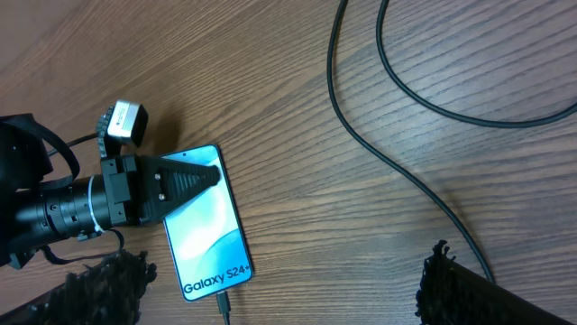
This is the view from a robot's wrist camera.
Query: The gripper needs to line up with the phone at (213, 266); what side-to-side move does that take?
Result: Approximately 0.080 meters left.
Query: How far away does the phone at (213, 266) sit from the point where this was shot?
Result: Around 0.315 meters.
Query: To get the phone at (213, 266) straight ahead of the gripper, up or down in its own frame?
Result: It's down.
